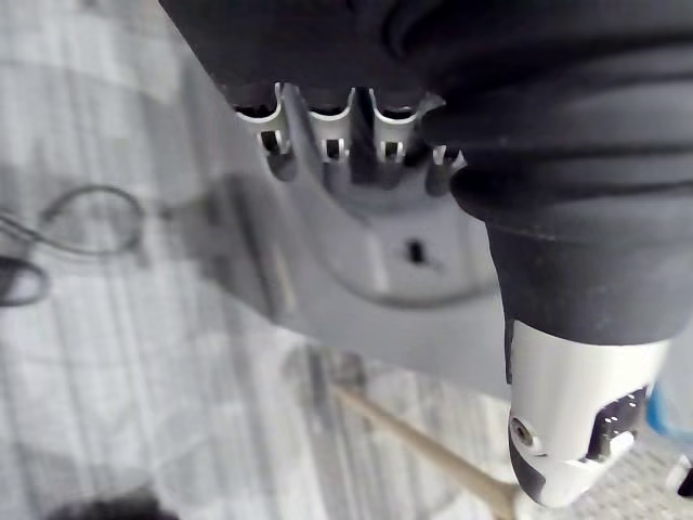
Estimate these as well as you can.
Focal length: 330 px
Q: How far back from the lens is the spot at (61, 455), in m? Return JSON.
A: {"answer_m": 0.438}
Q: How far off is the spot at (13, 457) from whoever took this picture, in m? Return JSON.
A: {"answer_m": 0.415}
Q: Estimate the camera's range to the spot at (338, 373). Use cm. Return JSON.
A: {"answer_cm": 62.9}
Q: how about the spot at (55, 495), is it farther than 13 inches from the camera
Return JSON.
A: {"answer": true}
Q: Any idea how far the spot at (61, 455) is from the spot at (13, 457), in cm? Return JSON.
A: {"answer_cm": 5.2}
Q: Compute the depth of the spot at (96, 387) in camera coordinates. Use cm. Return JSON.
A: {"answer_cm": 46.2}
